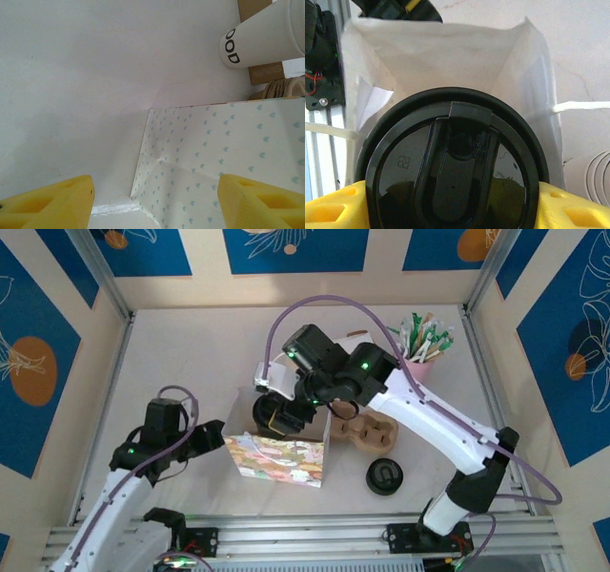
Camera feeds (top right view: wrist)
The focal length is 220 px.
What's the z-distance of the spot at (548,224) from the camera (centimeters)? 7.7 cm.
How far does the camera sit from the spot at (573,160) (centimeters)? 32.7 cm.
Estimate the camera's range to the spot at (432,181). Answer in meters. 0.080 m.
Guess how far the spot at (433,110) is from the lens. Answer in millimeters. 84 mm.
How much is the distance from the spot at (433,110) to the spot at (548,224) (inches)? 2.3 in.
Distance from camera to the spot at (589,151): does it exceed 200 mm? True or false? True.
